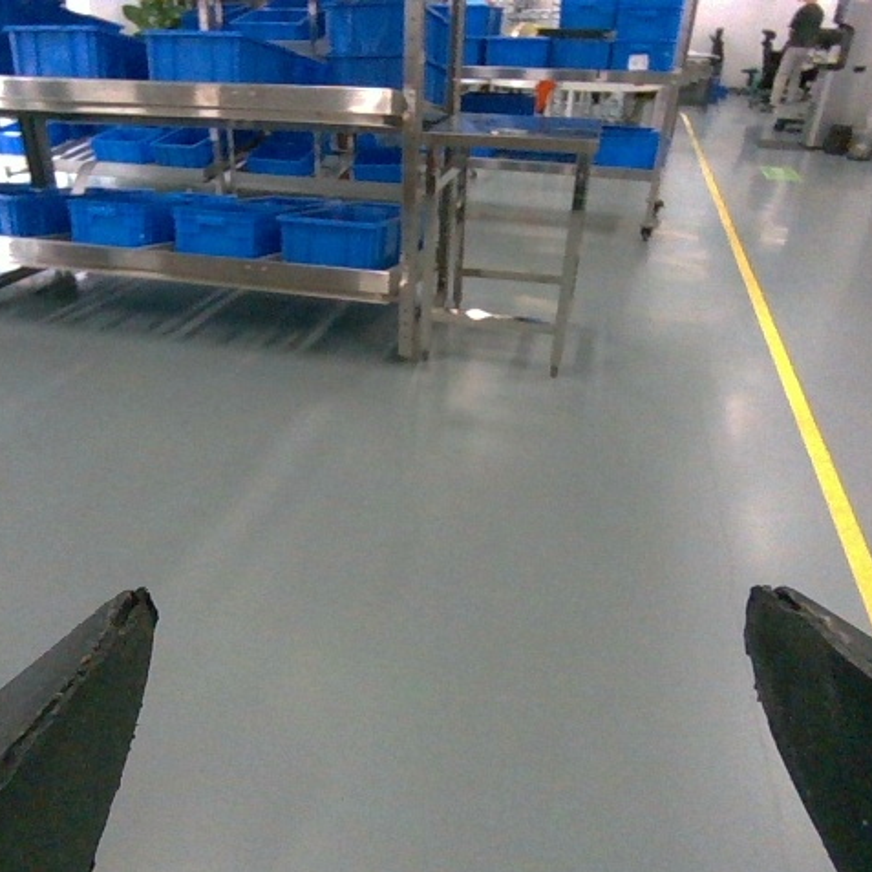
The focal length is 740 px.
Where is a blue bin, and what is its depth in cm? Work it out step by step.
Position in the image: (344, 236)
Edge pixels: (282, 236), (399, 236)
Size in pixels = 399 - 282 = 117 px
Actual size ≈ 39.3 cm
Depth = focal length × actual size / size in pixels = 740 × 39.3 / 117 = 248.6 cm
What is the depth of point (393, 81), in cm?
249.9
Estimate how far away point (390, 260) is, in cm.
251.2
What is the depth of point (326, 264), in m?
2.421
